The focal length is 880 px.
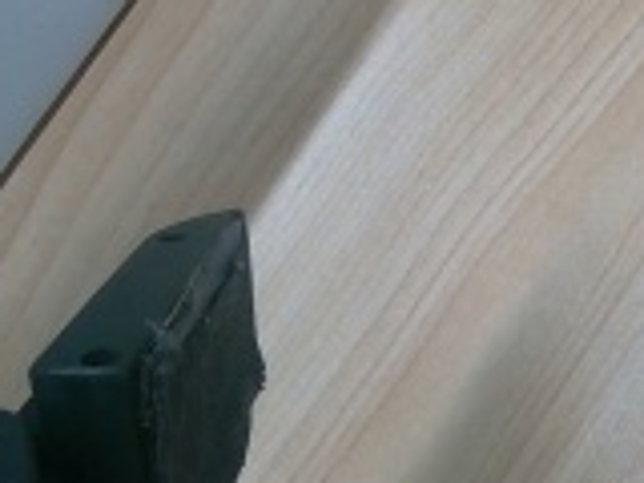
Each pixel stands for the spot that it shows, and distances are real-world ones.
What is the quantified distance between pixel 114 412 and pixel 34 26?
0.10 metres

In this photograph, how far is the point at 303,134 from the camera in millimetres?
171

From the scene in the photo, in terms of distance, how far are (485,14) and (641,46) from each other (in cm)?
3.1

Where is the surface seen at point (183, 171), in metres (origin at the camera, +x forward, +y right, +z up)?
(0.173, -0.026, 0.013)

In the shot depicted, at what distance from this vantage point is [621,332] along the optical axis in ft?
0.50

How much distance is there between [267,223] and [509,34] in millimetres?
60

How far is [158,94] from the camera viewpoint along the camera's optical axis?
0.18m

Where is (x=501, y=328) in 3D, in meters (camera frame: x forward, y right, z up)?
(0.157, 0.033, -0.016)

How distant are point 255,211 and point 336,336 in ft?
0.09

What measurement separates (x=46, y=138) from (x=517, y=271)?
3.70 inches

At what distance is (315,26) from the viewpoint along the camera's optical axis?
0.579 ft

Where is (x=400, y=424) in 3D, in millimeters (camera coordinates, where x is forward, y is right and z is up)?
(156, 14, -33)

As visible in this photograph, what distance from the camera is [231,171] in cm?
17.2

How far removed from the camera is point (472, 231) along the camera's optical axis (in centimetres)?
16.2

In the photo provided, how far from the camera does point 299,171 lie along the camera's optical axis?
6.68 inches

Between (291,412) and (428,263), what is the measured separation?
0.121 feet

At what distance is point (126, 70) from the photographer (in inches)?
7.07

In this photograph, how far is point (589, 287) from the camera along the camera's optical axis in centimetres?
15.6
